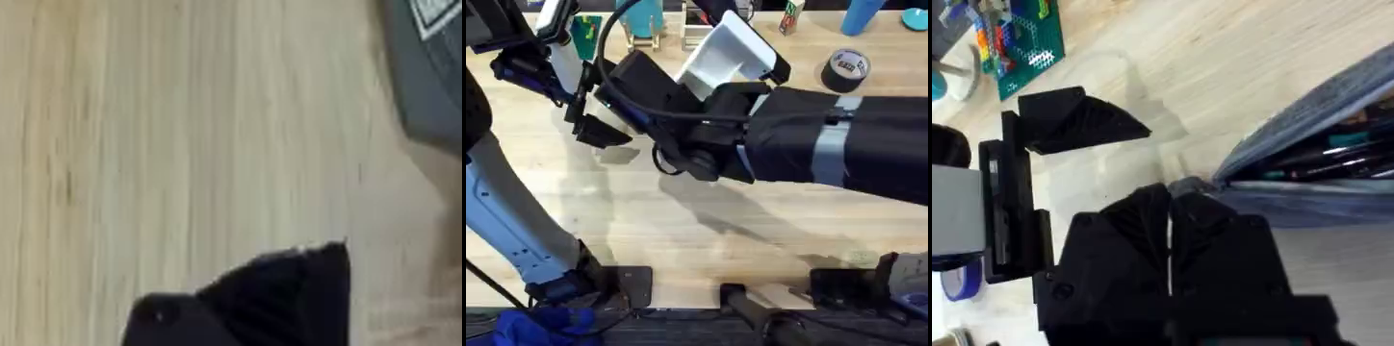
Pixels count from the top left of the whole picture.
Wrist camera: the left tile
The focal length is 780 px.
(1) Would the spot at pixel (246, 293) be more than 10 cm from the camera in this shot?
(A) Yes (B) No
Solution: (A) Yes
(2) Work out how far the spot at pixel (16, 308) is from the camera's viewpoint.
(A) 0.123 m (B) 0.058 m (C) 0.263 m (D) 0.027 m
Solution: (C) 0.263 m
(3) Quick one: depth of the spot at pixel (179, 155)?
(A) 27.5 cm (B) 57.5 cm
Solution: (A) 27.5 cm
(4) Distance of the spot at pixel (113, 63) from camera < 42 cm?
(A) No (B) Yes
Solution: (B) Yes
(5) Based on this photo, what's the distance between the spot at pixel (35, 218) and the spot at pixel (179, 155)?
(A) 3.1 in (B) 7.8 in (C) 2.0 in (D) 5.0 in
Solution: (C) 2.0 in
